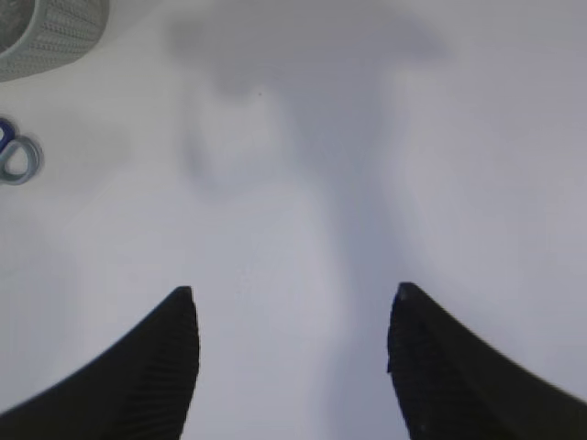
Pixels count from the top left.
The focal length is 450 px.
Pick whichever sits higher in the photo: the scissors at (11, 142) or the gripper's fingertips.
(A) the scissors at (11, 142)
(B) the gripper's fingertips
(A)
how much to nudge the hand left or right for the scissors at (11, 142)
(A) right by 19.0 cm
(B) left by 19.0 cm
(B)
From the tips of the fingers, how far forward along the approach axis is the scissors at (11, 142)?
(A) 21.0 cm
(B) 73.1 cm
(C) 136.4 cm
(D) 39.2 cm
(A)
